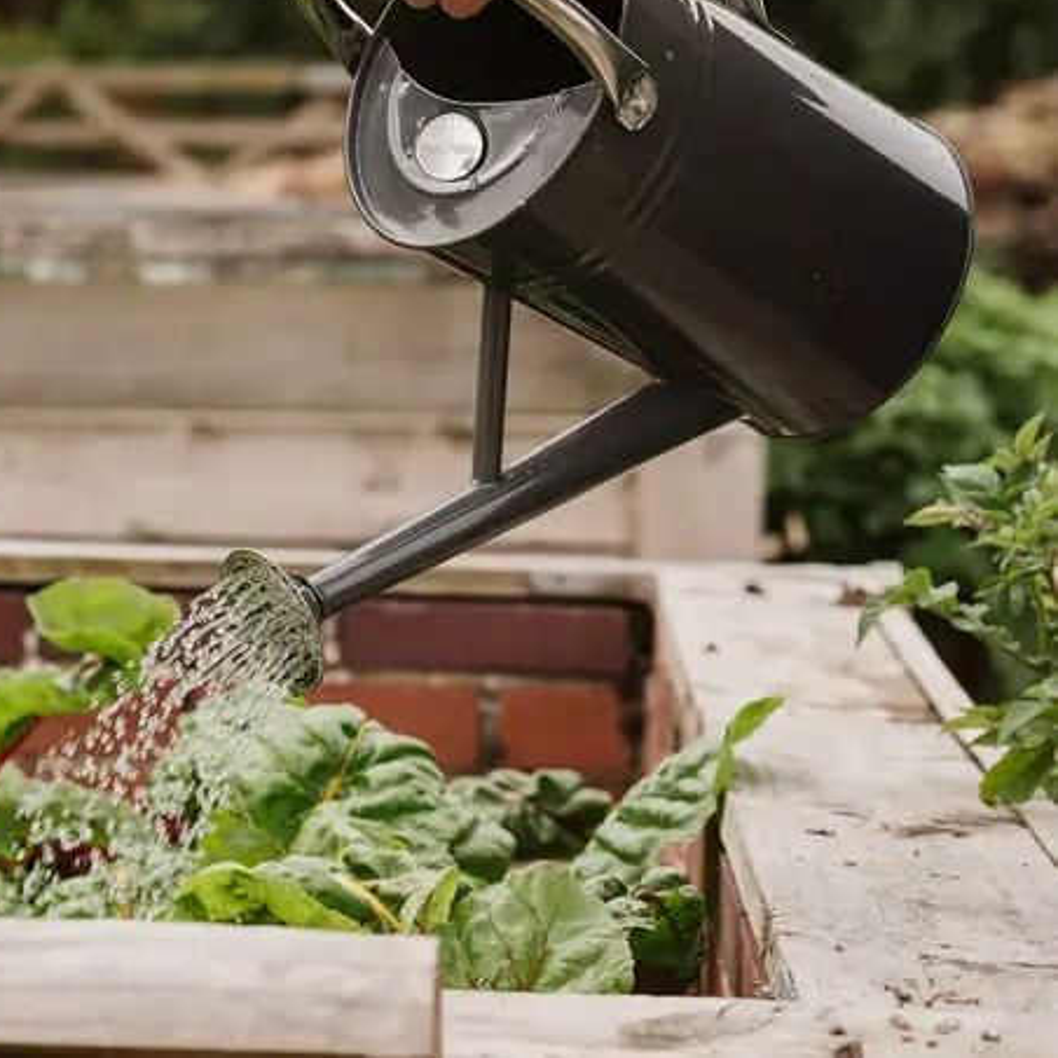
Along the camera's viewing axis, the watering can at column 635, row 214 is 172.0 centimetres out.
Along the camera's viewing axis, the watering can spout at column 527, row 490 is 174.8 centimetres out.
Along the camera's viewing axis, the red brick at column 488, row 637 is 235.2 centimetres out.
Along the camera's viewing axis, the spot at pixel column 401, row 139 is 178.9 centimetres out.
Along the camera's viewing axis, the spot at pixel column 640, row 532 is 292.3 centimetres out.
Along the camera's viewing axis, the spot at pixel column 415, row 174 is 176.5 centimetres out.
